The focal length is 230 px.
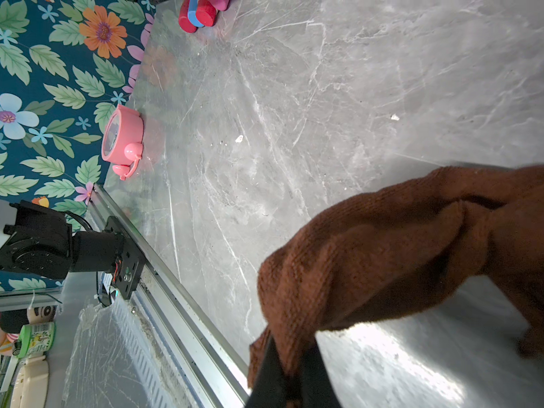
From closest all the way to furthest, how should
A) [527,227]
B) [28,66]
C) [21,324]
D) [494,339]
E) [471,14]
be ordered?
[527,227] → [494,339] → [471,14] → [28,66] → [21,324]

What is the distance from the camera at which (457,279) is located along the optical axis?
11.0cm

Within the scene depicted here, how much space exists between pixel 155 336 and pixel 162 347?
0.069 feet

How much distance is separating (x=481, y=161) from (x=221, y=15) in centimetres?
39.7

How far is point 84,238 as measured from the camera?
0.388 meters

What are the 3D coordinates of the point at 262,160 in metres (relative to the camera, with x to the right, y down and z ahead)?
(-0.009, -0.043, 0.245)

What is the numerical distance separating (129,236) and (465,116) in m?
0.501

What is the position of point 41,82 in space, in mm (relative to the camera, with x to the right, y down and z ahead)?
(-543, -268, 562)

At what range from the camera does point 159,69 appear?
0.494 metres

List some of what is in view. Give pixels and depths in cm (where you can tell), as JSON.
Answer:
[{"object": "pink alarm clock", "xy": [122, 139], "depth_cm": 47.0}, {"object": "brown cloth", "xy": [408, 247]}]

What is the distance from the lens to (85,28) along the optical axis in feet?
1.880

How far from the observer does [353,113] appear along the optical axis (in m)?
0.184

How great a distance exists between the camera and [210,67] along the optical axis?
35.2cm

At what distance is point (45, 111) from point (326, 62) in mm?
712

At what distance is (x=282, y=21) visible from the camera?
0.853ft

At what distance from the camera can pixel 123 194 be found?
51.1cm

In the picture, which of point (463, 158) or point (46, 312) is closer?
point (463, 158)

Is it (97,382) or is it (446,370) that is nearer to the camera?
(446,370)
